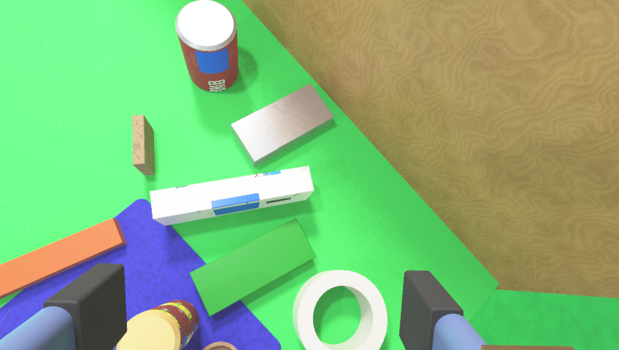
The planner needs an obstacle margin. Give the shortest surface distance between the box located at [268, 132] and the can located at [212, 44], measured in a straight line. 6 centimeters.
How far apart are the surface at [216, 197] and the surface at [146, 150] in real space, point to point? 11 centimeters.
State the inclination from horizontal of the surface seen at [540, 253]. 90°.
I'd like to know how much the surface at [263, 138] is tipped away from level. 0°.
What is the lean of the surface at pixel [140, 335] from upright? 90°.
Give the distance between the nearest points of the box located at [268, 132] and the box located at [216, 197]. 3 centimeters.
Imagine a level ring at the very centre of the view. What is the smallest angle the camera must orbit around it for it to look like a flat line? 72°.
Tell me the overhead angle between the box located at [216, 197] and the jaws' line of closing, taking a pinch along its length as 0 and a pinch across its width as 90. 14°.
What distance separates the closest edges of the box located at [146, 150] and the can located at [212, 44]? 9 centimeters.
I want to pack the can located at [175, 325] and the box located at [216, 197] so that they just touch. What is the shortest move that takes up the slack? 10 centimeters.
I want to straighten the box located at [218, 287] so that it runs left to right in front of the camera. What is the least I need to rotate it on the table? 29°.
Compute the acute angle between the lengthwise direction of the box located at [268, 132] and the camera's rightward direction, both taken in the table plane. 34°.
